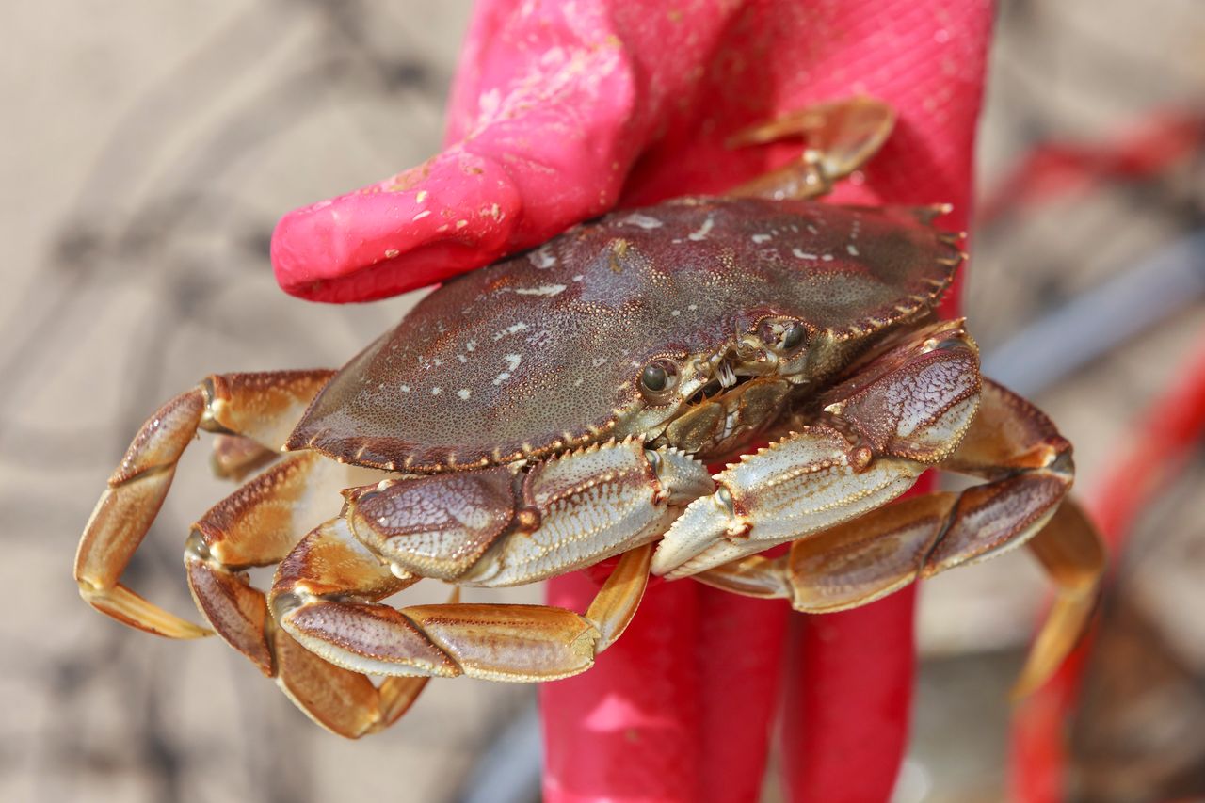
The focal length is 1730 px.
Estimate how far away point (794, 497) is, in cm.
30.5
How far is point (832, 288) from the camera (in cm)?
34.3
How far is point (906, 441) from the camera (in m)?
0.310
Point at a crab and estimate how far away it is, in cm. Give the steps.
Position in the image: (610, 446)
Edges: (75, 570), (1029, 403)
Size in pixels = sqrt((1029 - 75)**2 + (570 - 403)**2) = 969 px
Actual size ~ 18.5 cm
Depth = focal length * actual size / size in pixels = 1730 * 18.5 / 969 = 33.0 cm
